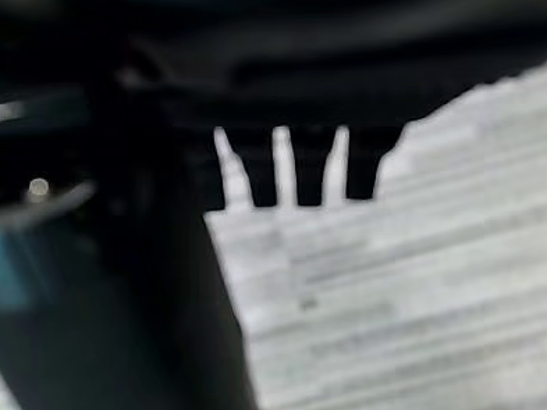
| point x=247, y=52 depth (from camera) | 6 centimetres |
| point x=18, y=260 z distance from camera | 5 centimetres |
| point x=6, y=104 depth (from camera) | 6 centimetres |
